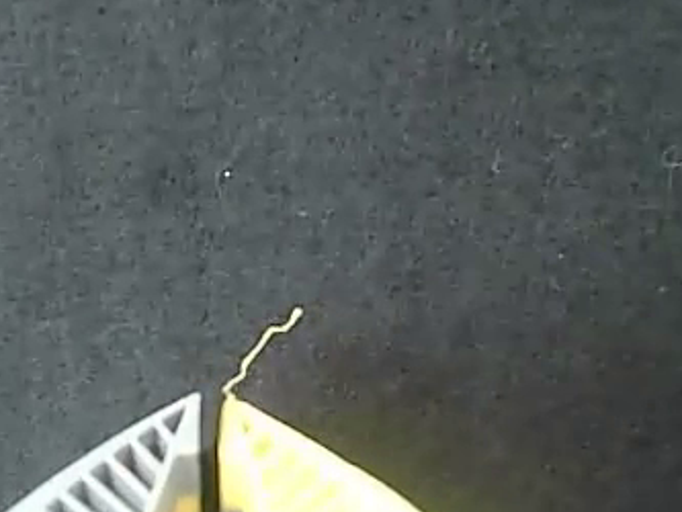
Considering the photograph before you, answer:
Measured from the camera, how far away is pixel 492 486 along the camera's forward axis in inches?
5.57

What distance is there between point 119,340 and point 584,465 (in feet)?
0.25

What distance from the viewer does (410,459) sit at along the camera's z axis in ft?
0.47

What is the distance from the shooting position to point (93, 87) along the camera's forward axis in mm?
160

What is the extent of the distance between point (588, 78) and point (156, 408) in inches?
3.38

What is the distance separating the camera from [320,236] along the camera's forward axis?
0.15 m

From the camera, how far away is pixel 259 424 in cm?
12.3

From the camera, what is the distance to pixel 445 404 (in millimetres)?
144

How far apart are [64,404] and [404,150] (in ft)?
0.23

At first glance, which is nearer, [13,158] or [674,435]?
[674,435]

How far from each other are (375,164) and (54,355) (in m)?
0.06

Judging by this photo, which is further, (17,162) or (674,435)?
(17,162)

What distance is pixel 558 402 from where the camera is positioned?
142 millimetres

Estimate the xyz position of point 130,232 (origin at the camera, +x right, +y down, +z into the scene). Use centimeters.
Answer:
(-3.6, -0.4, 15.5)

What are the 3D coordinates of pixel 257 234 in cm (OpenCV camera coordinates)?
(-1.4, -0.4, 15.2)

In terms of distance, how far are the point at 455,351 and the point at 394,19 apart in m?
0.06

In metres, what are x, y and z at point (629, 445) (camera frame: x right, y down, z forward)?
(0.042, 0.028, 0.140)

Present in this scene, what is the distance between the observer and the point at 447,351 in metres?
0.14

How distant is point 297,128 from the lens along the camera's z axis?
154 mm
